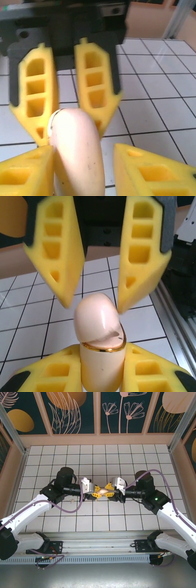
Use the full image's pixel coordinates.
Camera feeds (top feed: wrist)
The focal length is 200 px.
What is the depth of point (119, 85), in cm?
12.0
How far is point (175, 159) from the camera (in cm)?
41.5
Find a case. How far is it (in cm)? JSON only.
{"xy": [77, 145], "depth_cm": 8.5}
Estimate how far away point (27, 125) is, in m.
0.11
